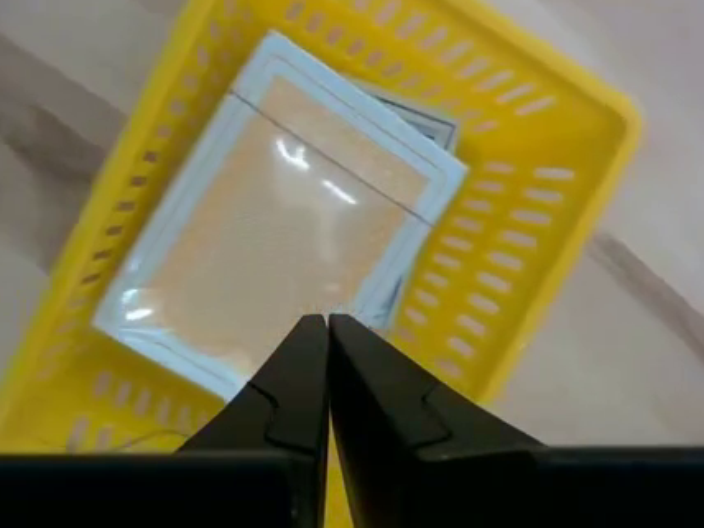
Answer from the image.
How far does the cards seen at x=255, y=242 sit from the small yellow basket seen at x=537, y=175, in centimeters? No need to be exact. Answer in JSON. Answer: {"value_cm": 9}
how far between the spot at pixel x=655, y=240 and the spot at pixel x=423, y=125
(Unit: centimeters) No need to be exact. Answer in JSON. Answer: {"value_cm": 11}
Camera-wise, the small yellow basket seen at x=537, y=175 or the cards seen at x=255, y=242, which is closer? Answer in JSON. Answer: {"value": "cards"}
From the camera, how far is the spot at pixel x=143, y=285, in centimeters? No need to be exact. Answer in JSON. Answer: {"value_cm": 14}
